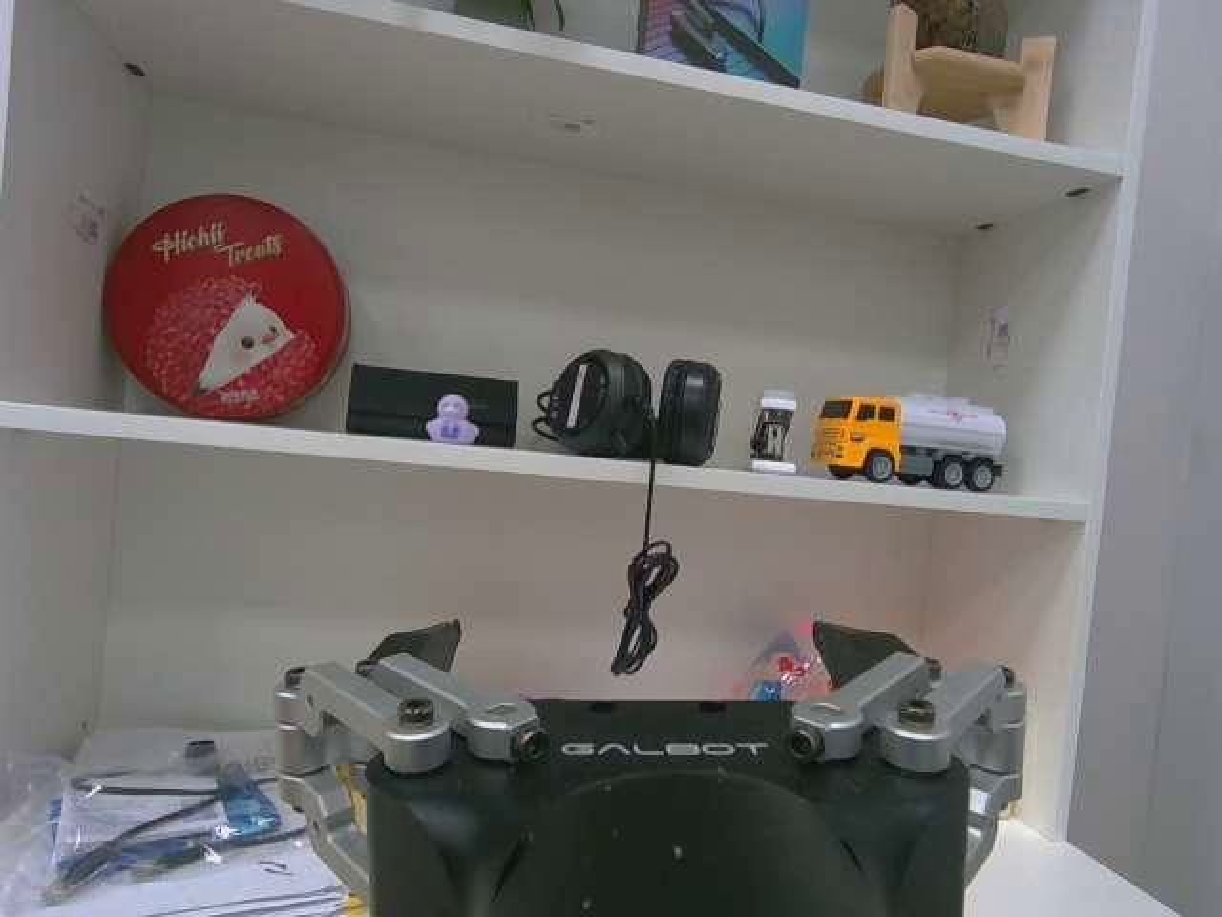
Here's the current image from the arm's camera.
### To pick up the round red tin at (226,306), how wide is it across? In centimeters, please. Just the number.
22.2

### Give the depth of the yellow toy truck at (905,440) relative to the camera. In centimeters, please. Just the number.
76.9

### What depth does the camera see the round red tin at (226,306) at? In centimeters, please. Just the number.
71.0

